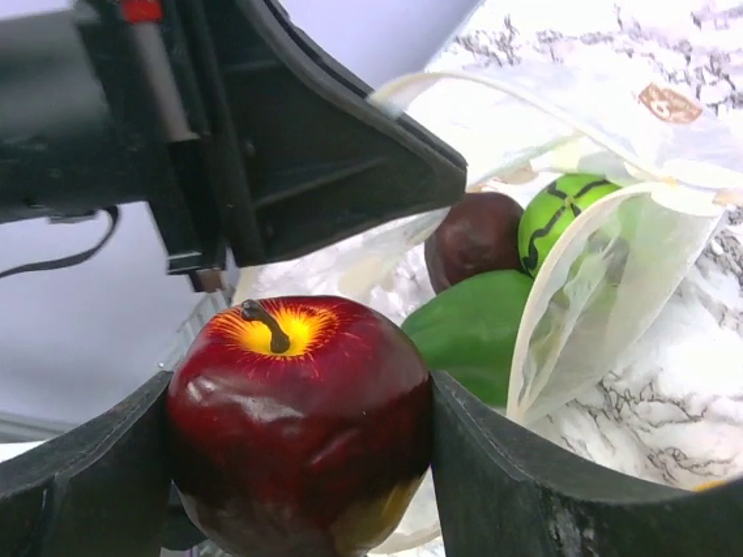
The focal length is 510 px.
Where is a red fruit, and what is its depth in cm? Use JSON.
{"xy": [300, 429], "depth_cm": 10.8}
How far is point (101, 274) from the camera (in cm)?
58.5
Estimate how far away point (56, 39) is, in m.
0.132
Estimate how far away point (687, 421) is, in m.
0.268
